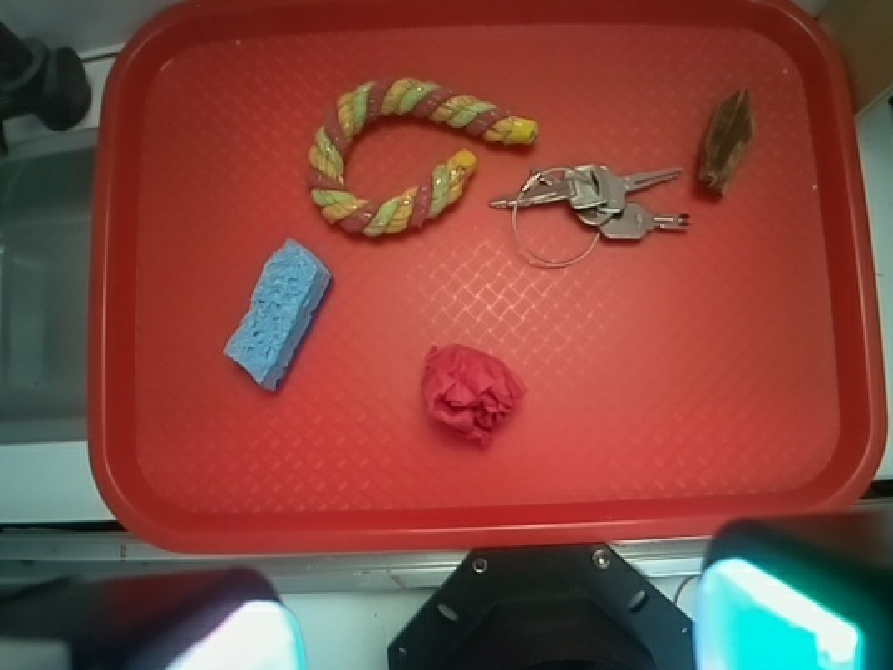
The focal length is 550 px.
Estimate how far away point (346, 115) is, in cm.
28.1
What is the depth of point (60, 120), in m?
0.293
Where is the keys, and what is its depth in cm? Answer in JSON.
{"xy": [591, 197], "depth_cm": 28.9}
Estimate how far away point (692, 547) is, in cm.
28.7
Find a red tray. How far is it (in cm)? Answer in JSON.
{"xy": [832, 333], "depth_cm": 29.9}
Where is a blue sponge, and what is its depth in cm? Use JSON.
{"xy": [276, 311], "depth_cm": 27.2}
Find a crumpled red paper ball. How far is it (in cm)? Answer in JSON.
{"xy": [473, 391], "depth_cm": 25.0}
